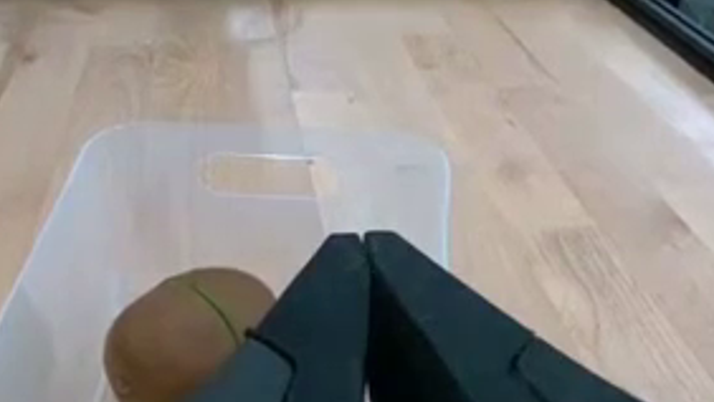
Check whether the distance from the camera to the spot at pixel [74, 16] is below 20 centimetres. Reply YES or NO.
NO
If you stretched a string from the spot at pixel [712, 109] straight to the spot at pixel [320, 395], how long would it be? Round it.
56 centimetres
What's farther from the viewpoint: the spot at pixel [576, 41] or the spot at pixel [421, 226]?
the spot at pixel [576, 41]
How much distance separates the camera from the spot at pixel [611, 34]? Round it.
67 centimetres
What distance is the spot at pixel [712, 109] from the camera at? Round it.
57 centimetres
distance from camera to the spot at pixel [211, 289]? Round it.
30 centimetres
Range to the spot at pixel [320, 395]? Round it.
6 centimetres
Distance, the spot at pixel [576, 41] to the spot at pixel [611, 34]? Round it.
4 centimetres
